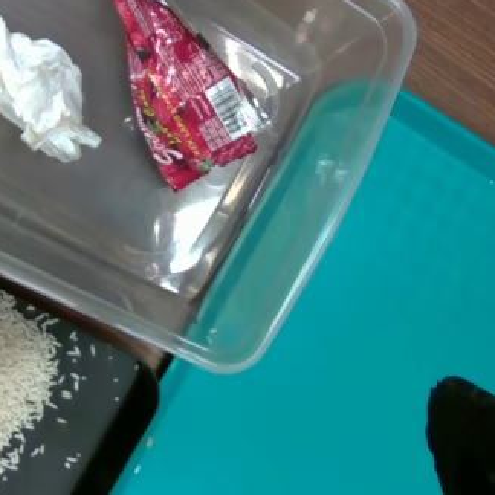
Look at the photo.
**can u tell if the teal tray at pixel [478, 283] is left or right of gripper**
Right.

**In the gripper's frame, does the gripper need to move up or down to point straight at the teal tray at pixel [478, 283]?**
Down.

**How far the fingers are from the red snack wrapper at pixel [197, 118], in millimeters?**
~211 mm.

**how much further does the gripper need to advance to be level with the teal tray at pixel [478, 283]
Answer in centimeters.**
~22.6 cm.

